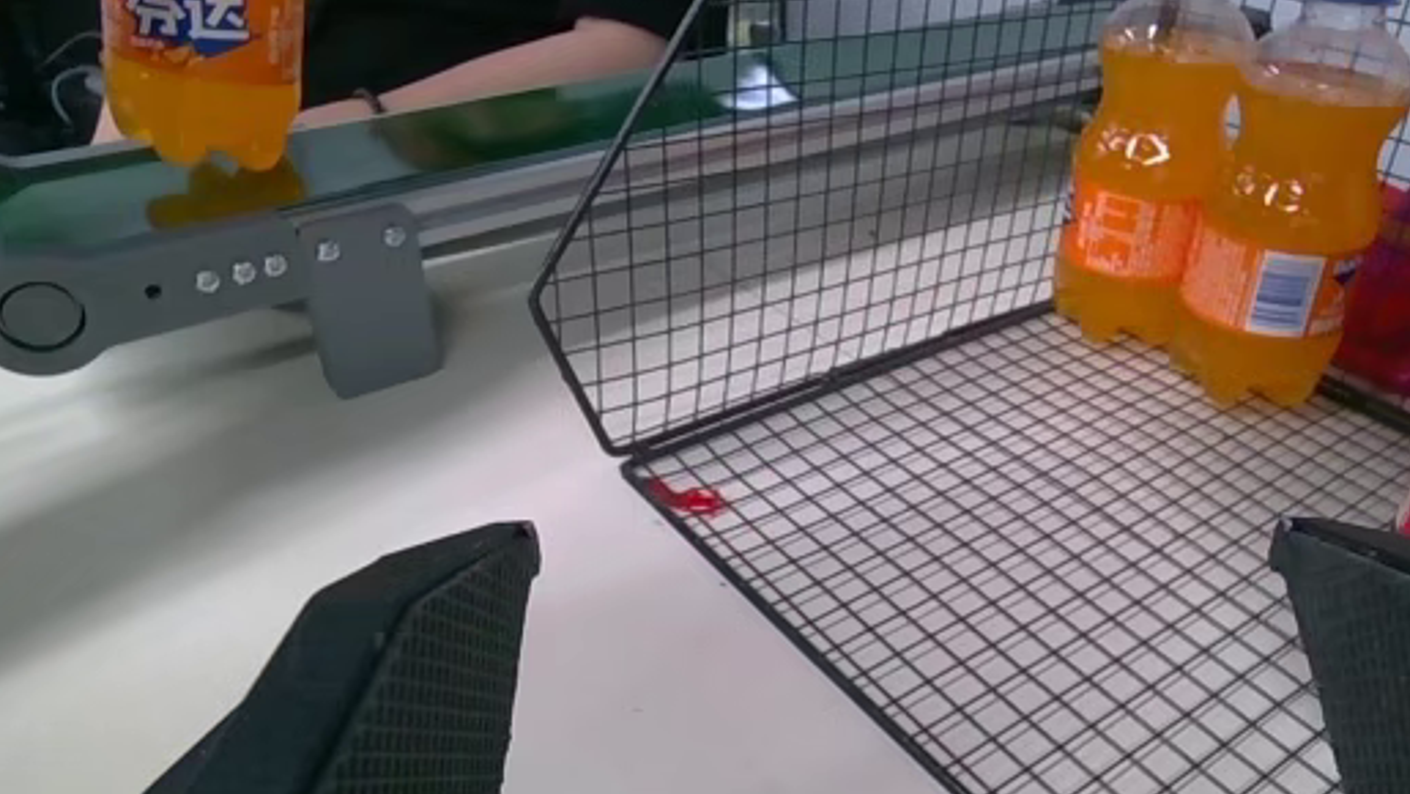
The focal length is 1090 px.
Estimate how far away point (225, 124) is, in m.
0.380
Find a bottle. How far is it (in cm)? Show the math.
Location: (1290, 214)
Edge pixels: (1233, 152), (1378, 193)
Apparent size = sqrt((1378 - 1233)^2 + (193 - 152)^2) = 151 px
Actual size ≈ 5.2 cm
Distance = focal length * actual size / apparent size = 1090 * 5.2 / 151 = 37.5 cm
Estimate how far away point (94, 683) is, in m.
0.286
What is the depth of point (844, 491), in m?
0.368
